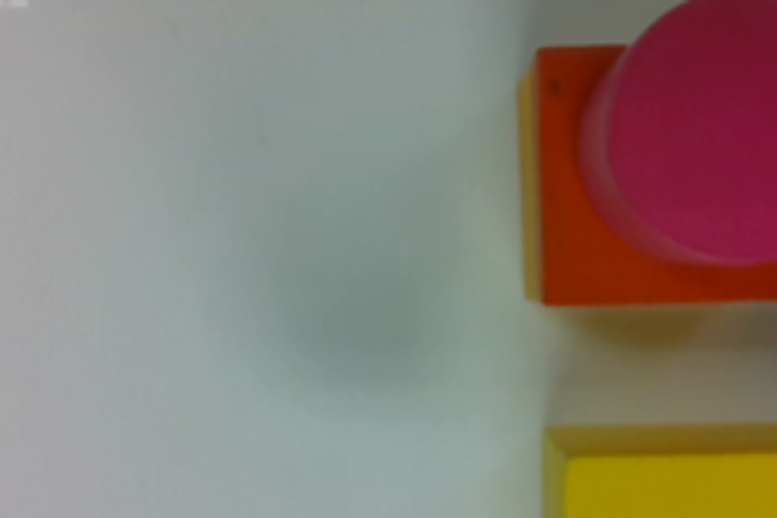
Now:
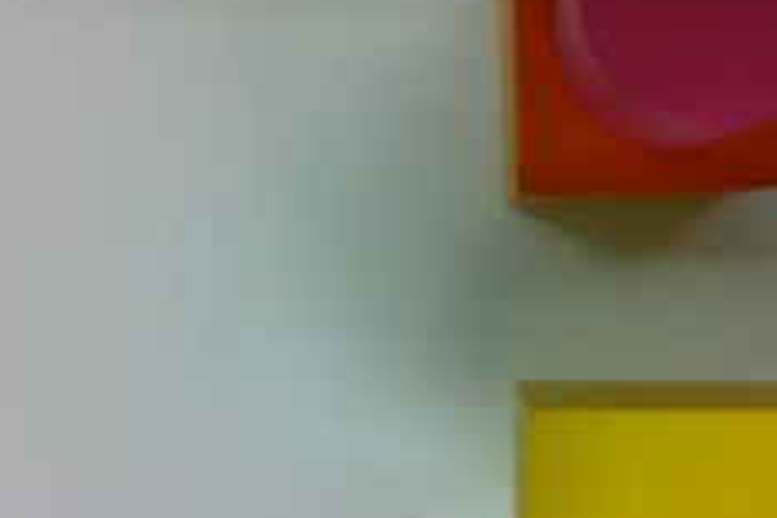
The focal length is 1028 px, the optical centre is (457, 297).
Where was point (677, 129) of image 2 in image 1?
[699, 259]
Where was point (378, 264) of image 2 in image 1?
[401, 357]
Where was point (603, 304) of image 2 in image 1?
[620, 397]
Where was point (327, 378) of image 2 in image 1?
[351, 468]
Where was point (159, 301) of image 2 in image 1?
[188, 393]
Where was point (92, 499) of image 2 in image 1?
out of view
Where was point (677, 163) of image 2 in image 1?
[696, 277]
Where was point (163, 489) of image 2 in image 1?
out of view
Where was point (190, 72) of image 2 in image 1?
[220, 172]
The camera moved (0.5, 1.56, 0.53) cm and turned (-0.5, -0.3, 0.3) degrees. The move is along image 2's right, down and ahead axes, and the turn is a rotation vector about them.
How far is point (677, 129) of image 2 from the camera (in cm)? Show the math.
Match in image 1: (699, 259)
Lens distortion: small
Without the rotation = (699, 259) rotated by (0.5, 0.3, -0.3) degrees = (705, 249)
Parallax in y = 249 − 129 = 120 px
Pixels from centre = 249 − 297 = -48 px
Depth = (focal length × move down − pixels from centre × move ahead) / parallax = (1028 × 1.56 − (-48) × 0.53) / 120 = (1603.68 − (-25.44)) / 120 = 1629.12 / 120 = 13.6 cm
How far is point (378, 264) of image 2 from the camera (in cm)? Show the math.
Match in image 1: (401, 357)
Lens distortion: small
Without the rotation = (401, 357) rotated by (0.5, 0.3, -0.3) degrees = (407, 348)
Parallax in y = 348 − 264 = 84 px
Pixels from centre = 348 − 297 = 51 px
Depth = (focal length × move down − pixels from centre × move ahead) / parallax = (1028 × 1.56 − 51 × 0.53) / 84 = (1603.68 − 27.03) / 84 = 1576.65 / 84 = 18.8 cm
